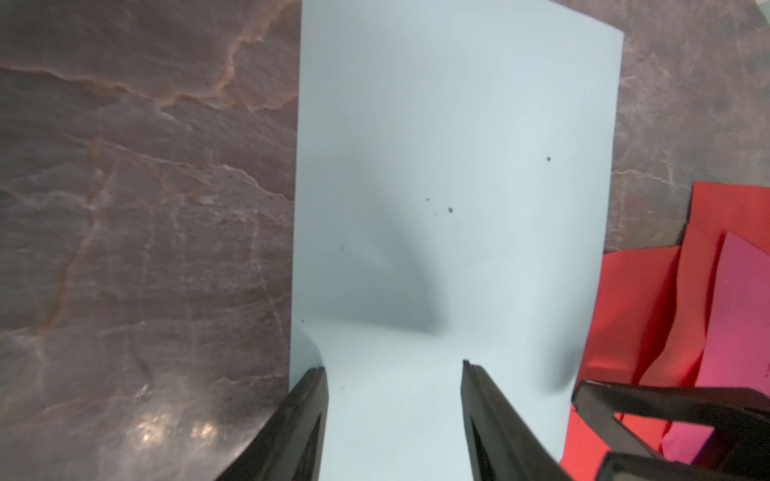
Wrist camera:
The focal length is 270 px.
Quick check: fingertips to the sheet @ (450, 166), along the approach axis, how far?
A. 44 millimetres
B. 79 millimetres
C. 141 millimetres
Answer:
A. 44 millimetres
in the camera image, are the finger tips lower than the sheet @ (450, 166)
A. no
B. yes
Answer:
B. yes
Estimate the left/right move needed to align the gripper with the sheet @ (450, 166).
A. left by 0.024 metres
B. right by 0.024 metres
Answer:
B. right by 0.024 metres
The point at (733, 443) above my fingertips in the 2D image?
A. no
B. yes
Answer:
A. no
